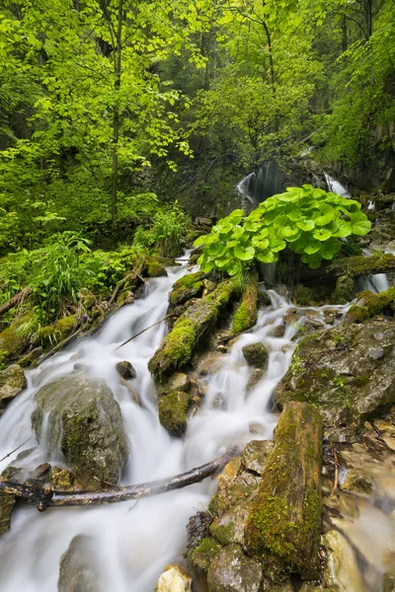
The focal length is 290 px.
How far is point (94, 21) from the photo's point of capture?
6.73 metres

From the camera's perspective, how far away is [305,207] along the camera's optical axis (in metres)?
4.60

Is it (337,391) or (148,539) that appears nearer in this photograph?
(148,539)

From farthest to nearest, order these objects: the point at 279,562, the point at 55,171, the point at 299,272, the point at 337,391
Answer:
the point at 55,171 → the point at 299,272 → the point at 337,391 → the point at 279,562

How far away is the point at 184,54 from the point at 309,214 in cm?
1112

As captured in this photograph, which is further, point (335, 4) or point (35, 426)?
point (335, 4)

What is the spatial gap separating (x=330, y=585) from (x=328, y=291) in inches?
173

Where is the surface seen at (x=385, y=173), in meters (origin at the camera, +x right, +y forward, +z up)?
(6.26, 9.58, 4.09)

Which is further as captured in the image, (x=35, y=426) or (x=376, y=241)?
(x=376, y=241)

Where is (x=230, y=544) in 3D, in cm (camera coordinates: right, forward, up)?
(20, 172, -148)

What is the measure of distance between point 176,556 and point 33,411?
2123 millimetres

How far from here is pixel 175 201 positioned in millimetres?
9664

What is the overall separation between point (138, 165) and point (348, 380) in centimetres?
1046

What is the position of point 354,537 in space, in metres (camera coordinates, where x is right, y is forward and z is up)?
(0.88, 1.62, -1.36)

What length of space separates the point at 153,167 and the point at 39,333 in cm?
838

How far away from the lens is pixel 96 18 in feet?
22.2

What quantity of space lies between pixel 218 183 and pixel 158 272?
5618mm

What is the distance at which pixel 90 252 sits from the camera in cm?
613

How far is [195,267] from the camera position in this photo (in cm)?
662

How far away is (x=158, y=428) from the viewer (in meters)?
3.20

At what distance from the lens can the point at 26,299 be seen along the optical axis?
5113mm

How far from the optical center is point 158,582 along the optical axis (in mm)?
1761

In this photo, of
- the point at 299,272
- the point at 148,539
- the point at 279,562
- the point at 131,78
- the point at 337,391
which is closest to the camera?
the point at 279,562
